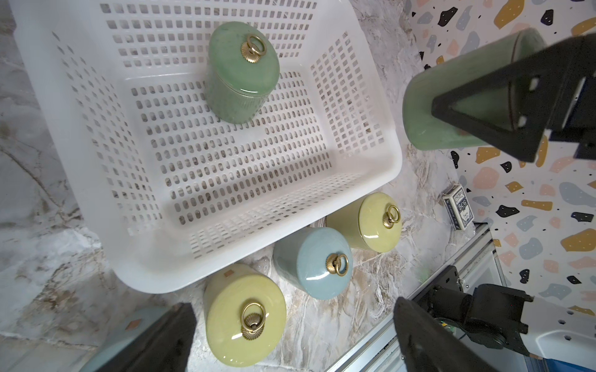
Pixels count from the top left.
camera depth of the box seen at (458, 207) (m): 0.500
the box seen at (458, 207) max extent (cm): 9.6
